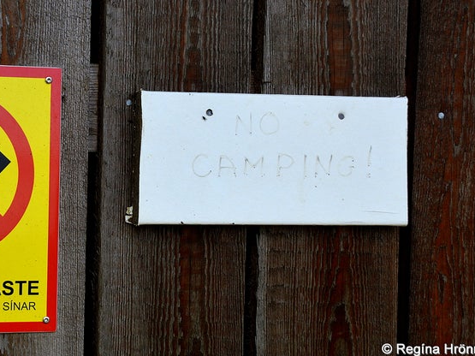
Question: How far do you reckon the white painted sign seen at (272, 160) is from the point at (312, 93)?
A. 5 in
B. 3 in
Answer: B

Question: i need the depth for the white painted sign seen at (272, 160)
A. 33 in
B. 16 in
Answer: A

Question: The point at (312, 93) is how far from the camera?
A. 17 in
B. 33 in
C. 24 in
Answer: B

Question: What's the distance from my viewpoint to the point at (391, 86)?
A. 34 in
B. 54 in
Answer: A

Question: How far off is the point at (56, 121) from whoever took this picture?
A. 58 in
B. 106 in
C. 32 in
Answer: C

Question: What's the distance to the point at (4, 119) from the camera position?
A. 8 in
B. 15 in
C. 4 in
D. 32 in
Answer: D

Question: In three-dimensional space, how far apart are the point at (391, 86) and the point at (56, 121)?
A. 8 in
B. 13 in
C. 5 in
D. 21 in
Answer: B

